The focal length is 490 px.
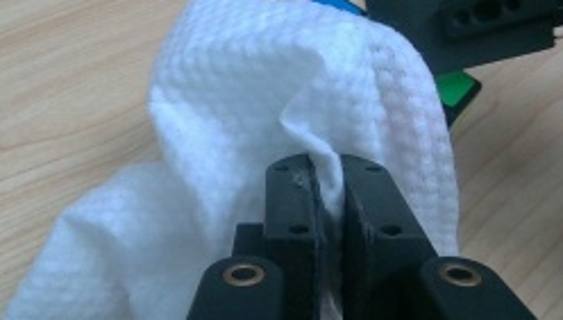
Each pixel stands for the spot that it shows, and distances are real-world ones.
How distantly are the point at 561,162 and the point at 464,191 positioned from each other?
0.164 feet

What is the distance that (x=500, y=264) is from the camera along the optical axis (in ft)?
0.544

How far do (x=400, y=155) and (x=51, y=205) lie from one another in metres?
0.112

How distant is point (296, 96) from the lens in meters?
0.091

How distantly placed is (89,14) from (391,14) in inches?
5.63

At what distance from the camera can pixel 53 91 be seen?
7.12 inches

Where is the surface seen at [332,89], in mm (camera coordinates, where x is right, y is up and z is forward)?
(9, 13, 90)

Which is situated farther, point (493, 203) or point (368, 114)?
point (493, 203)

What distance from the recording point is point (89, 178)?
6.35 inches

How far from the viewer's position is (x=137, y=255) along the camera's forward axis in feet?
0.355

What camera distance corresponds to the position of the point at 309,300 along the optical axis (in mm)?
72

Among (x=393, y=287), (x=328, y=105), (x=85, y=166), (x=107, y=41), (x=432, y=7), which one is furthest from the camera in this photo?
(x=107, y=41)

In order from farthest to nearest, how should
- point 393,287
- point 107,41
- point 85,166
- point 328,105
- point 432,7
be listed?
point 107,41 → point 85,166 → point 432,7 → point 328,105 → point 393,287

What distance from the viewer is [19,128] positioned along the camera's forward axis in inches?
6.65

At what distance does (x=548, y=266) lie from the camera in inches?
6.64

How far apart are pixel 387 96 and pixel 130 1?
162 millimetres

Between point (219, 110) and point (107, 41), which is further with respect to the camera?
point (107, 41)

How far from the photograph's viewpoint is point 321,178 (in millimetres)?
90

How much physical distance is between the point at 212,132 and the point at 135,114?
0.303 ft

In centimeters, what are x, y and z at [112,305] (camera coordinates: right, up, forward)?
(-3.9, -3.3, 11.0)

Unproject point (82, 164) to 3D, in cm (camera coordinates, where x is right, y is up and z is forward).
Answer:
(-6.7, -0.2, 16.4)

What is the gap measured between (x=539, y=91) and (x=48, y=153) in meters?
0.205

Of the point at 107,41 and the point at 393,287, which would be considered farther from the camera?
the point at 107,41
